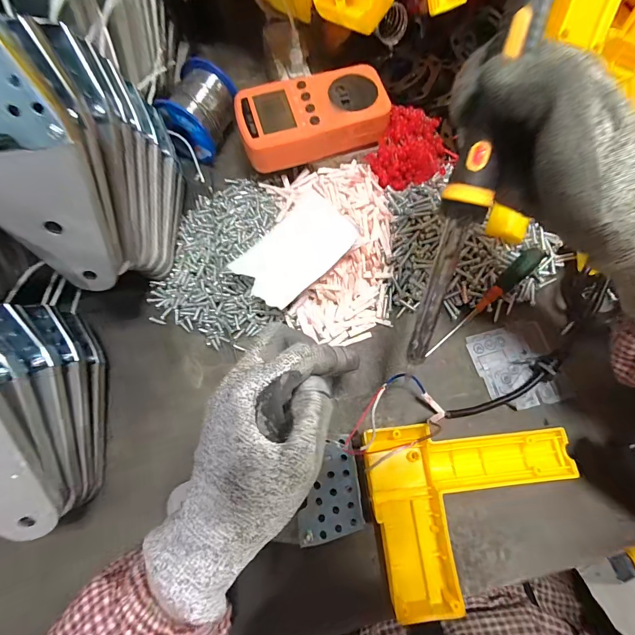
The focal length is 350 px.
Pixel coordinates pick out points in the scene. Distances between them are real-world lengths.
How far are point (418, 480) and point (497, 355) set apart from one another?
0.124 metres

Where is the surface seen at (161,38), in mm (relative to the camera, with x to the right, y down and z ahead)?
(-144, -258, 323)

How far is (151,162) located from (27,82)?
13.0 cm

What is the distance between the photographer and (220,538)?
17.7 centimetres

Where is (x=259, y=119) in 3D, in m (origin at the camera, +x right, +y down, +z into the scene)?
(-0.048, -0.166, 0.292)

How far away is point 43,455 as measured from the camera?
20.6cm

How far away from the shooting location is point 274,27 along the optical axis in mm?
360

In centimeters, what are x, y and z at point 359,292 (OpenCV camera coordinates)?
(3.7, -2.2, 30.5)

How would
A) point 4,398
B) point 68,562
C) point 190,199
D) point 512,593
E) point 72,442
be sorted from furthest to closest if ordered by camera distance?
point 512,593
point 190,199
point 68,562
point 72,442
point 4,398

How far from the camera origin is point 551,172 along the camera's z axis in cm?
15.9

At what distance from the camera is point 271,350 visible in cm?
21.5

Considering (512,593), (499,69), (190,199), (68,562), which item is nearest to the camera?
(499,69)

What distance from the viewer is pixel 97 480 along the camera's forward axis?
0.841ft

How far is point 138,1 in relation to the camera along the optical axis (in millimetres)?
282

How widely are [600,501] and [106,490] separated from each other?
377 mm

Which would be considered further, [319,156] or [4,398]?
[319,156]

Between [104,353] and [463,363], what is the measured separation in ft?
0.984

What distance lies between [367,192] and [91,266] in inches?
8.75

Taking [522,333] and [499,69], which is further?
[522,333]

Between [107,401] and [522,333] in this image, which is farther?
[522,333]

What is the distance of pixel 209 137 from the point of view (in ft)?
1.047

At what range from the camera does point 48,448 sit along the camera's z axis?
21.2cm
